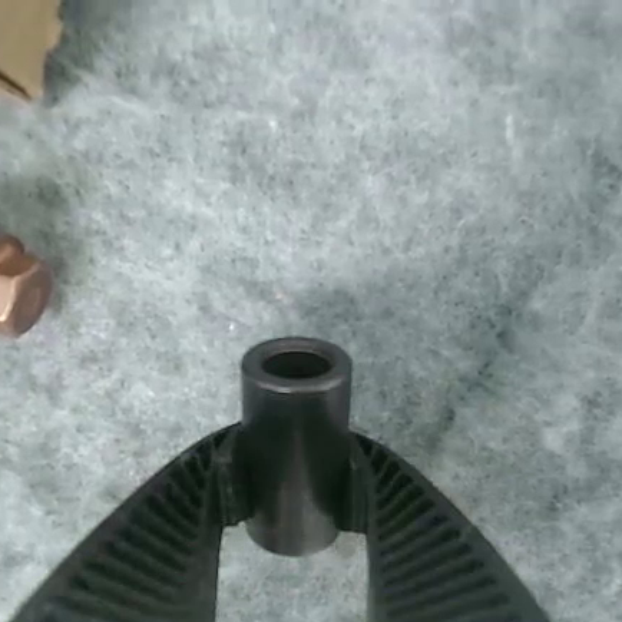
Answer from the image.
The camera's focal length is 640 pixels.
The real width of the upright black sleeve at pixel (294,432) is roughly 2 cm.
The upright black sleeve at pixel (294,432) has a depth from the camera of 11 cm.
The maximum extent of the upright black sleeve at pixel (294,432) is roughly 4 cm.
